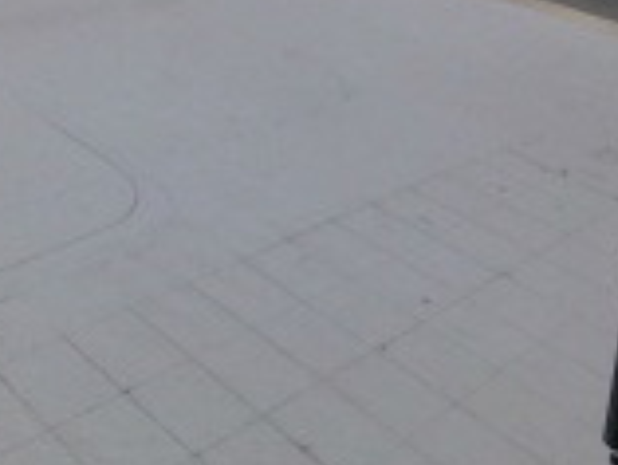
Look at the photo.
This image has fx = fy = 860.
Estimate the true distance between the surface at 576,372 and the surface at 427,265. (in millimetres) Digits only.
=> 53
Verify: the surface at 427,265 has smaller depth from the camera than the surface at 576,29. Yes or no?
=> Yes.
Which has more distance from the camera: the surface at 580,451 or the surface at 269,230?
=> surface at 269,230
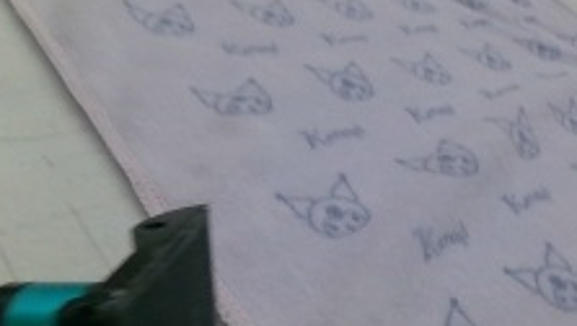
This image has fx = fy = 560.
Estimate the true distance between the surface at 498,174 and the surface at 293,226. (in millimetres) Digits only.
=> 98
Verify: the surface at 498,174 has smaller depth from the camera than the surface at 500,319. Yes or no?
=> No.
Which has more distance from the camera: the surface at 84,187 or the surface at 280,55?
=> surface at 280,55
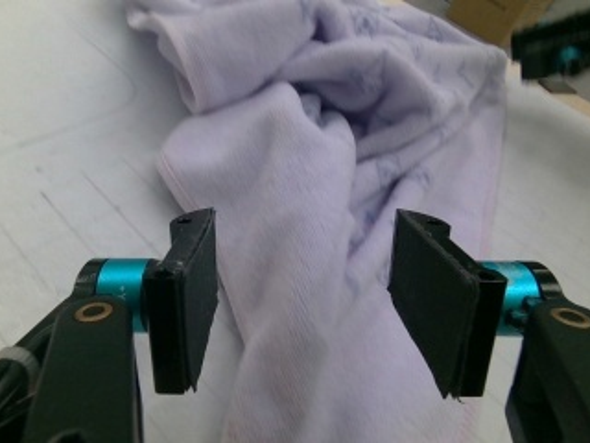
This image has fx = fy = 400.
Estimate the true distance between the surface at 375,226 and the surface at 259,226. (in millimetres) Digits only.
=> 76
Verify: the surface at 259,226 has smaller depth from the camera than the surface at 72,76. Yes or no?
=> Yes.
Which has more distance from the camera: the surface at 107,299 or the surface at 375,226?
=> surface at 375,226
